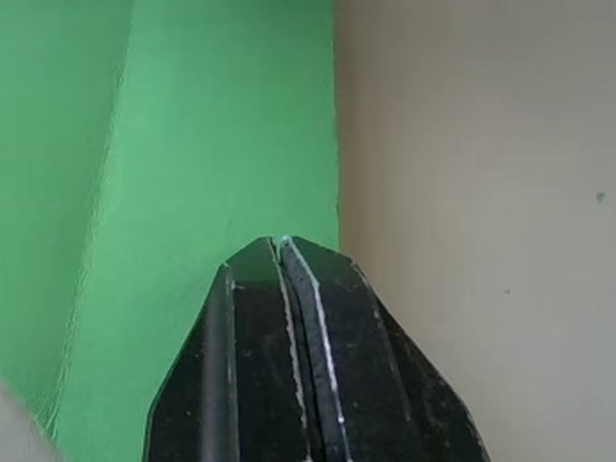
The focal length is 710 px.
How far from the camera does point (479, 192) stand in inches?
5.04

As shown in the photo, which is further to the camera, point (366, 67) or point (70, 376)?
point (366, 67)

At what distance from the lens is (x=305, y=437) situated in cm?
6.1

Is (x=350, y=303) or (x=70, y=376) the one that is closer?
(x=350, y=303)

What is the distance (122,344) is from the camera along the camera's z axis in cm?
9.6

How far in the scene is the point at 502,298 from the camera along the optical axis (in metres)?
0.12

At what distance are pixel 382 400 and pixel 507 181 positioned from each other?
7.6 centimetres

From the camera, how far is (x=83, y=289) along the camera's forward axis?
0.10 m

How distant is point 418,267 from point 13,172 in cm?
6.6

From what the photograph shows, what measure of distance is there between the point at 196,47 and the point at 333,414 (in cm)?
7.7

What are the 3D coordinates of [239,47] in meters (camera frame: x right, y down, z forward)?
(-0.012, -0.031, 0.120)

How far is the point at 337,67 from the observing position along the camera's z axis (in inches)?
5.36

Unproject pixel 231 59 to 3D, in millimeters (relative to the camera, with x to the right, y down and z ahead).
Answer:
(-13, -29, 119)

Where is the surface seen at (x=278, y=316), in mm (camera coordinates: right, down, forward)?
(-3, 9, 73)

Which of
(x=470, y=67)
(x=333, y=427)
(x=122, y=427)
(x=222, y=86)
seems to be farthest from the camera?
(x=470, y=67)

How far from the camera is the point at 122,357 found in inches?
3.76

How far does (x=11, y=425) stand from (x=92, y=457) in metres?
0.01

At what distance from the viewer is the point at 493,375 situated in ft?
0.36

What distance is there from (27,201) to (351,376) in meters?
0.06

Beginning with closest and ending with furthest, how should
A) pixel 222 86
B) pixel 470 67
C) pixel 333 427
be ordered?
pixel 333 427 < pixel 222 86 < pixel 470 67

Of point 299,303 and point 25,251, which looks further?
point 25,251

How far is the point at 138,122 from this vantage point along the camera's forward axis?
0.368ft

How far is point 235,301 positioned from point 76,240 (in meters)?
0.04
